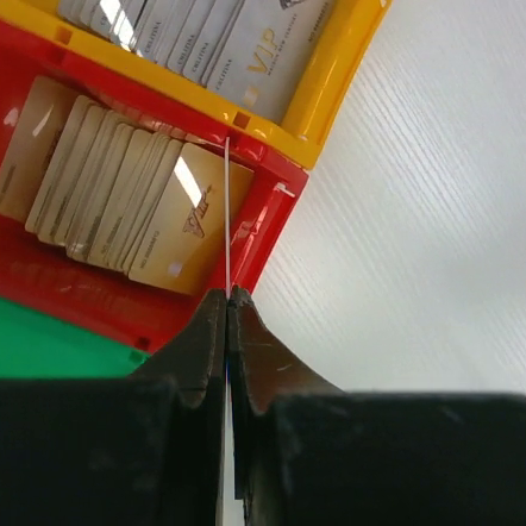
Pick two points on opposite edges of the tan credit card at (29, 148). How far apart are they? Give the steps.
Physical span ≈ 2.5 cm
Edge pixels: (10, 140), (51, 157)
Span in pixels = √((51 - 10)² + (157 - 140)²) = 44 px
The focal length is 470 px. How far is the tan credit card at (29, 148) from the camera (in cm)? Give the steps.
Distance = focal length × physical span / span in pixels = 470 × 2.5 / 44 = 26.7 cm
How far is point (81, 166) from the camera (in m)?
0.27
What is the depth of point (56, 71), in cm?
22.8
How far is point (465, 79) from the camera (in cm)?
30.9
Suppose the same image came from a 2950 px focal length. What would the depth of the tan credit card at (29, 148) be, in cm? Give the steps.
Distance = focal length × physical span / span in pixels = 2950 × 2.5 / 44 = 167.6 cm
